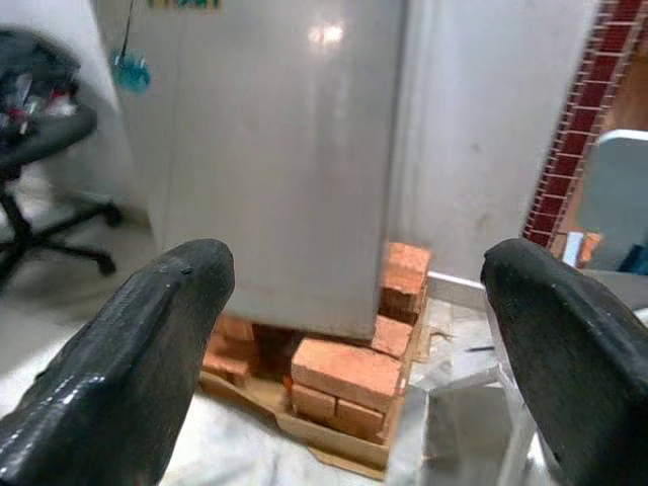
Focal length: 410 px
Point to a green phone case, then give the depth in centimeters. I can't spot any green phone case.
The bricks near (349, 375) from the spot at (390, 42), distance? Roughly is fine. Measured point to point, the bricks near (349, 375) and the spot at (390, 42) are 56 centimeters apart.
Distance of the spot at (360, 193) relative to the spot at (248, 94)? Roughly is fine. As the crow flies, the spot at (248, 94) to the spot at (360, 193) is 21 centimeters.
